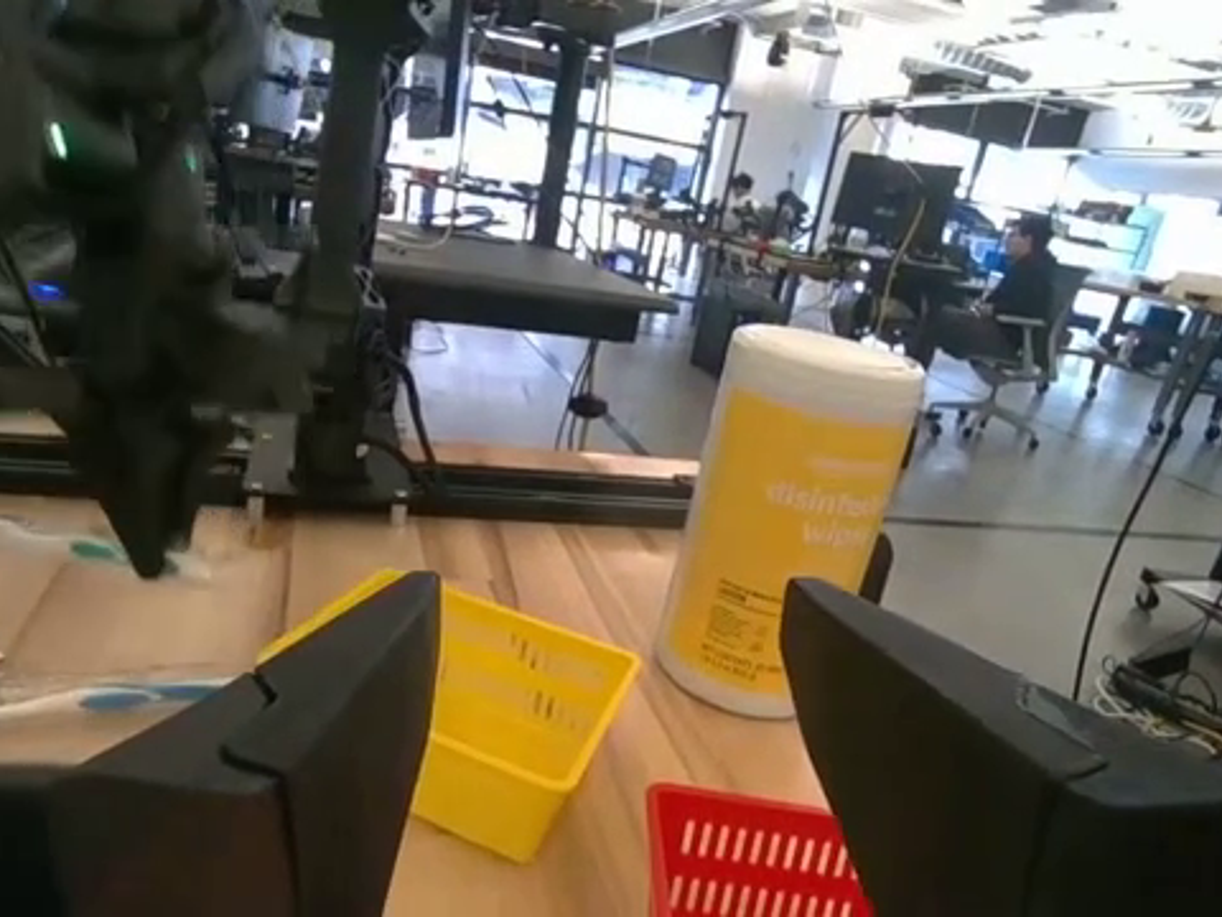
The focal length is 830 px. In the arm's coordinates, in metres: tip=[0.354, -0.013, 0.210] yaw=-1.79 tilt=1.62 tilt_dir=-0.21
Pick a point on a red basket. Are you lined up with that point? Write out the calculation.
Red basket: at (752, 862)
Going straight down, the gripper lands: below the image
Gap right in the image ≈ 0.104 m
Gap up in the image ≈ 0.172 m
Image right, in the arm's axes = (cos(yaw), sin(yaw)) = (cos(-1.79), sin(-1.79)) = (-0.217, -0.976)
Image up, in the arm's axes = (-sin(yaw), cos(yaw)) = (0.976, -0.217)
Move = gap right * image right + gap up * image up = 0.104 * (-0.217, -0.976) + 0.172 * (0.976, -0.217) = (0.145, -0.139) m
Goal = tip + move = (0.354, -0.013) + (0.145, -0.139) = (0.499, -0.152) m
Distance to move = sqrt(0.145^2 + (-0.139)^2) = 0.201 m
Lined up (within 0.02 m)? 0.201 >= 0.02, so no
